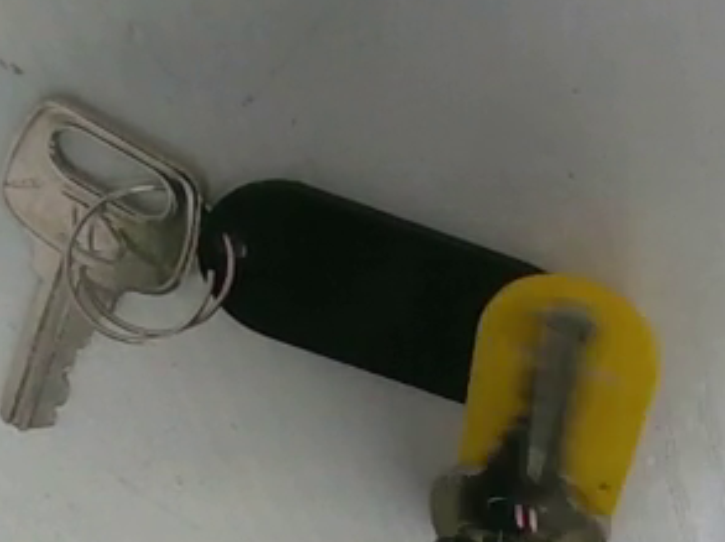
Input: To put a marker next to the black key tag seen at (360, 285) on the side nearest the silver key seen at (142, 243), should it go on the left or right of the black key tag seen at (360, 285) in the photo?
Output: left
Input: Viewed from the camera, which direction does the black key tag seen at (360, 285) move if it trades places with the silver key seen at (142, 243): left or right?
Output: left
